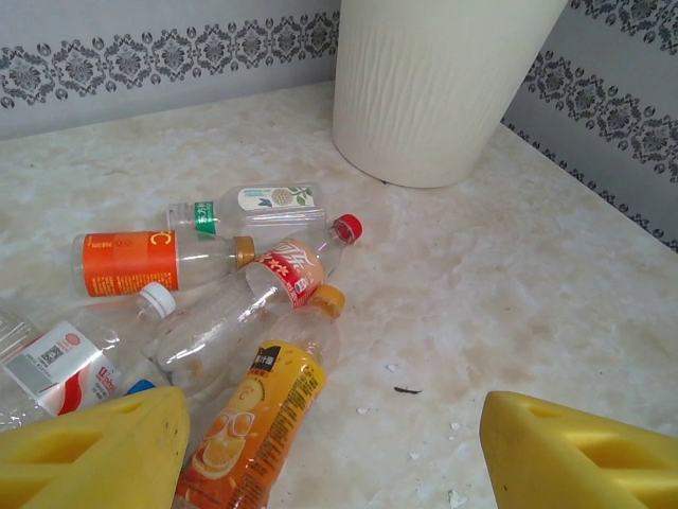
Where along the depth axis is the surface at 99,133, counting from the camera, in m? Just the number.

0.554

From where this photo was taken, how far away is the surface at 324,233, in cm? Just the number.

43.4

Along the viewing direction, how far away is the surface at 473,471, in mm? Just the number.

334

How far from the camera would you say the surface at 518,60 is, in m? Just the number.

0.427

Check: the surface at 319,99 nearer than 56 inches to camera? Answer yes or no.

yes

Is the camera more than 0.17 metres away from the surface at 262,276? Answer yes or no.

yes

